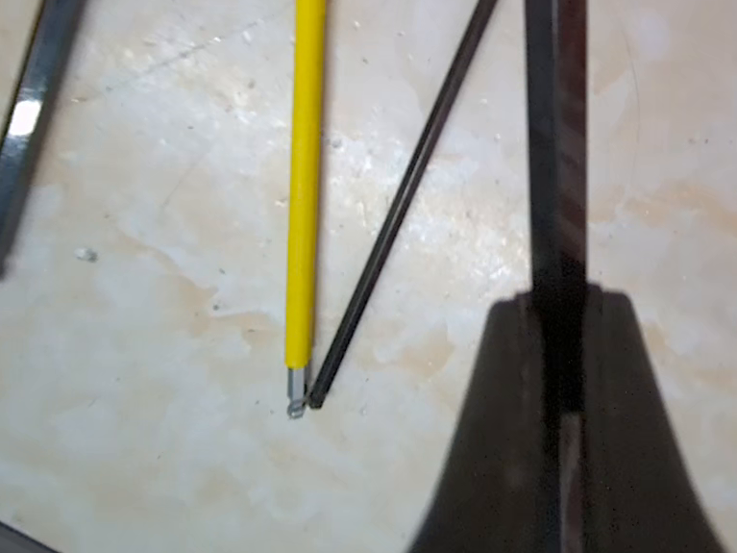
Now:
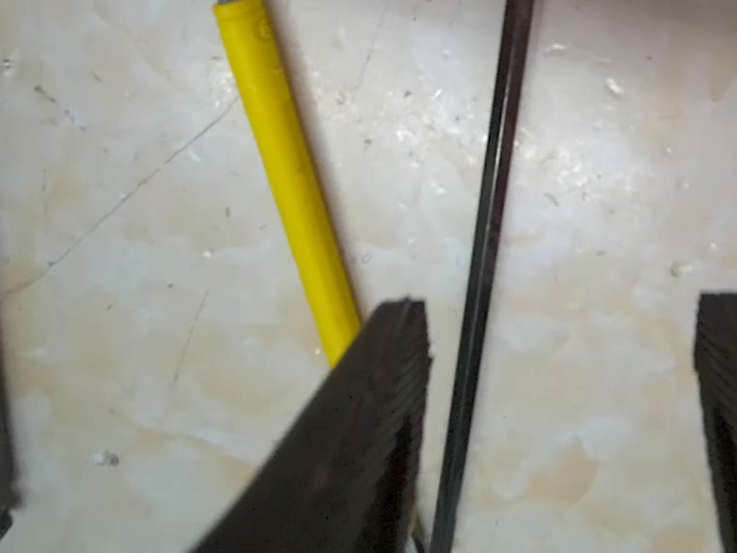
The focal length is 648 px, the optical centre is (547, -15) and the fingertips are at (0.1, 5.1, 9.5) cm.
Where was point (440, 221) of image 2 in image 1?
[396, 128]
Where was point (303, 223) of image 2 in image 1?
[306, 103]
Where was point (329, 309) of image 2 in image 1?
[303, 172]
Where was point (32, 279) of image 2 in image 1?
[90, 96]
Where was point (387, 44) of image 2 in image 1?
out of view
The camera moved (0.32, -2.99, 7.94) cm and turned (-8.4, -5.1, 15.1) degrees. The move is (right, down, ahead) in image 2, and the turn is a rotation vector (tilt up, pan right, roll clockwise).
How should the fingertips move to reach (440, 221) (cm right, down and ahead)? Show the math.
Same point in image 1: (396, 128)
Lens distortion: small
Corrected for the turn = (396, 128) rotated by (8.4, 5.1, -15.1) degrees = (486, 56)
Shift in y = 56 − 221 = -165 px
Pixels from centre = 56 − (-15) = 71 px
Depth = (focal length × move down − pixels from centre × move ahead) ÷ shift = (648 × (-2.99) − 71 × 7.94) ÷ (-165) = (-1937.52 − 563.74) ÷ (-165) = -2501.26 ÷ (-165) = 15.2 cm
Right of the camera ≈ -2.5 cm
Down from the camera ≈ 5.2 cm
Offset = (right, down, depth) − fingertips = (-2.5, 5.2, 15.2) − (0.1, 5.1, 9.5) = (-2.6, 0.1, 5.7) cm
Would closing now pinch that exact spot? no
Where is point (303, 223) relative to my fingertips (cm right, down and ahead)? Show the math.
Same point in image 1: (306, 103)
Lens distortion: small
Corrected for the turn = (306, 103) rotated by (8.4, 5.1, -15.1) degrees = (398, 54)
Shift in y = 54 − 223 = -169 px
Pixels from centre = 54 − (-15) = 69 px
Depth = (focal length × move down − pixels from centre × move ahead) ÷ shift = (648 × (-2.99) − 69 × 7.94) ÷ (-169) = (-1937.52 − 547.86) ÷ (-169) = -2485.38 ÷ (-169) = 14.7 cm
Right of the camera ≈ -5.6 cm
Down from the camera ≈ 5.0 cm
Offset = (right, down, depth) − fingertips = (-5.6, 5.0, 14.7) − (0.1, 5.1, 9.5) = (-5.7, -0.1, 5.2) cm
Would closing now pinch that exact spot? no
